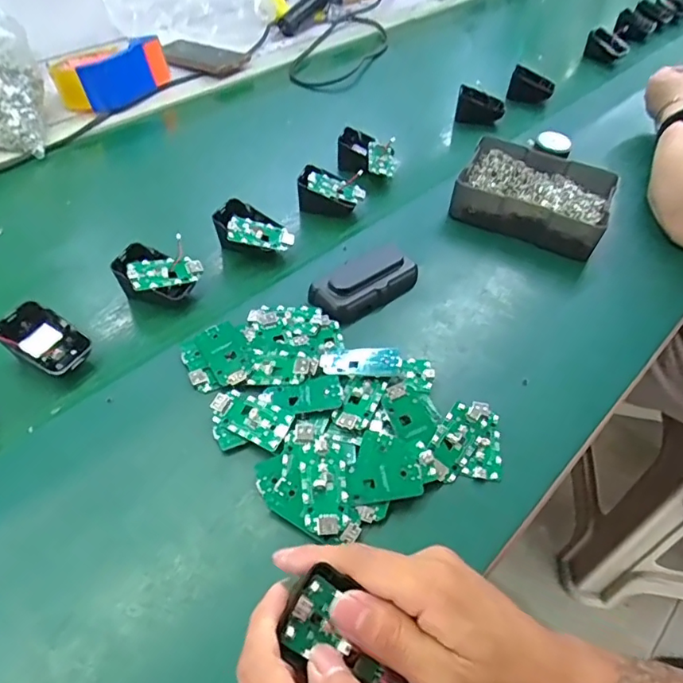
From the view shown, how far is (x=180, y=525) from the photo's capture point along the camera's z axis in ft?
1.15

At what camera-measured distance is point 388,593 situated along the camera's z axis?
245 millimetres

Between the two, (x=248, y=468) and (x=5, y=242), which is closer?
(x=248, y=468)

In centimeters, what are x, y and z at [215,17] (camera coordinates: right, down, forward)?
(-24.0, -62.0, 100.0)

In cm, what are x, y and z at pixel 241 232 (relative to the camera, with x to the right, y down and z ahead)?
(-9.9, -10.8, 51.7)

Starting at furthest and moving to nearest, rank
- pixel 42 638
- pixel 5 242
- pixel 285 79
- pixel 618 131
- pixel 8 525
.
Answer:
pixel 285 79
pixel 618 131
pixel 5 242
pixel 8 525
pixel 42 638

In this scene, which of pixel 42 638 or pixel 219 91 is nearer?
pixel 42 638

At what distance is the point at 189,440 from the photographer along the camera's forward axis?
0.39 metres

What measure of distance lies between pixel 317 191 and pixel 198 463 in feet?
1.07

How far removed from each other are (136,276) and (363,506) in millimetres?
283

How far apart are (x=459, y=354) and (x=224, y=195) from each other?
60.4 cm

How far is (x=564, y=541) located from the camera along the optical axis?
1097 mm

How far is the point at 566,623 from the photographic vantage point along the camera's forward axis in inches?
38.89

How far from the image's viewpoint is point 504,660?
226 mm

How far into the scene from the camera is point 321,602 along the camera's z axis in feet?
0.80

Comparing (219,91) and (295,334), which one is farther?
(219,91)

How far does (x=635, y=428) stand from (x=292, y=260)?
1.03 metres

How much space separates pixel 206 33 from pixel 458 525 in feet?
3.18

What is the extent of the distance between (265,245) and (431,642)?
385 millimetres

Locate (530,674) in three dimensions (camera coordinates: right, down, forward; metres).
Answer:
(0.083, 0.147, 0.231)

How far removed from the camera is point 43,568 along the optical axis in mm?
331

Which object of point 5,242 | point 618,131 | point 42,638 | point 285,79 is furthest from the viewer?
point 285,79

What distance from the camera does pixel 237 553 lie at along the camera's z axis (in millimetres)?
343
